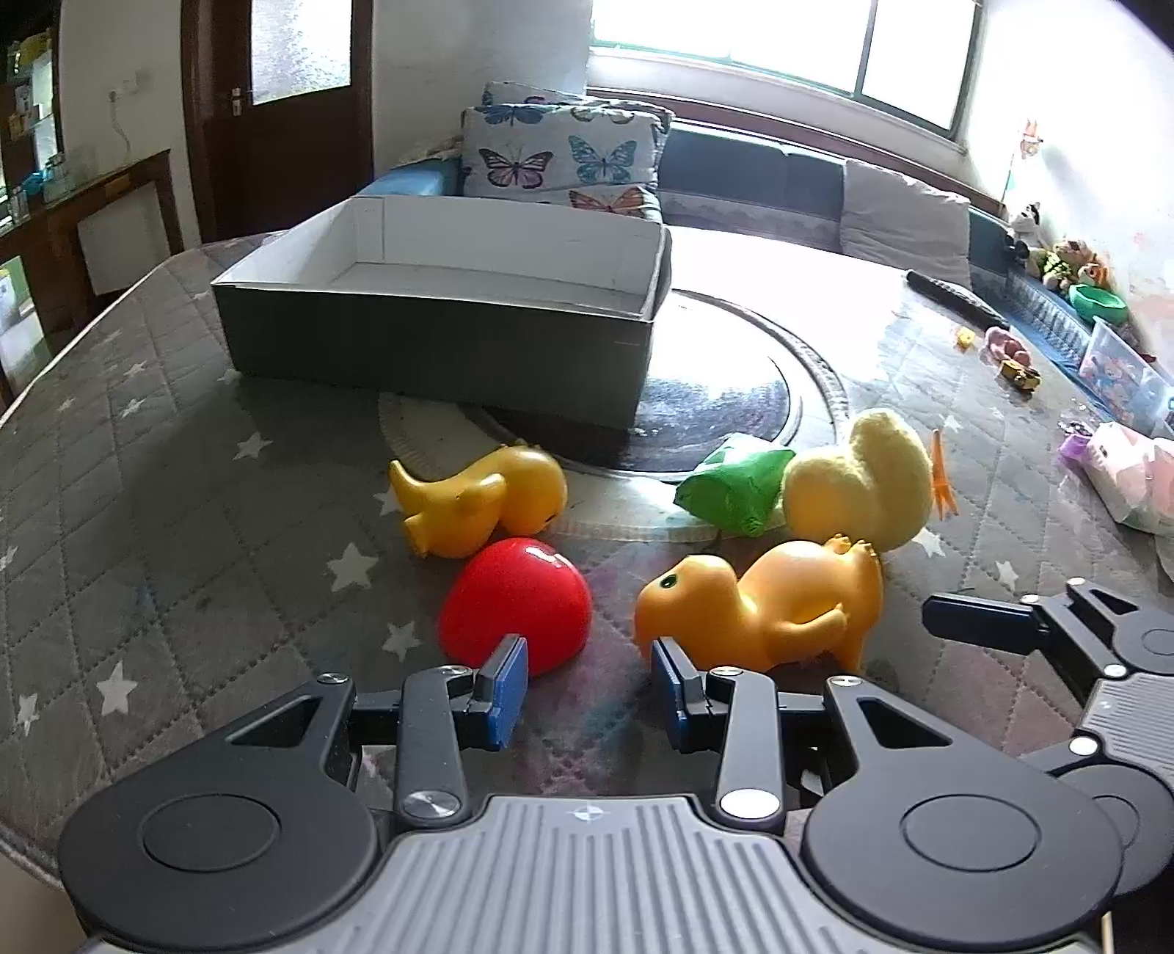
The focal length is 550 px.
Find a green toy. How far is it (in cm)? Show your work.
Location: (733, 489)
Edges: (689, 473), (780, 496)
Apparent size = √((780 − 689)² + (496 − 473)²) = 94 px
Real size ≈ 4.4 cm
Depth = focal length × real size ÷ apparent size = 550 × 4.4 ÷ 94 = 25.7 cm
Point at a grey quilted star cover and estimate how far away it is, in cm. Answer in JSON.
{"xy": [169, 478], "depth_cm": 24.7}
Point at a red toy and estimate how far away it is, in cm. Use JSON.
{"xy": [518, 606], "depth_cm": 18.9}
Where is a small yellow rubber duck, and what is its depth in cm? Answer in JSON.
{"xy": [481, 503], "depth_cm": 20.7}
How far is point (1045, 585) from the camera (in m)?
0.248
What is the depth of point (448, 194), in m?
1.365
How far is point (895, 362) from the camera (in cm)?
41.5
